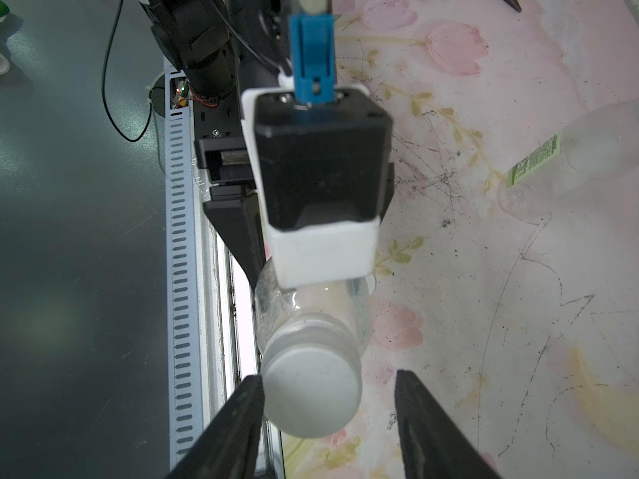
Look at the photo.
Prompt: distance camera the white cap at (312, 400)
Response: About 10 centimeters.

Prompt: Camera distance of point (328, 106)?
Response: About 6 centimeters.

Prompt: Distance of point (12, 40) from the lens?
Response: About 47 centimeters.

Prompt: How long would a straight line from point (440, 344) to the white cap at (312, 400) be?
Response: About 31 centimeters.

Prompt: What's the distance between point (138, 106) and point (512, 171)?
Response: About 58 centimeters.

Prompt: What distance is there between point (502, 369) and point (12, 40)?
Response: About 91 centimeters.

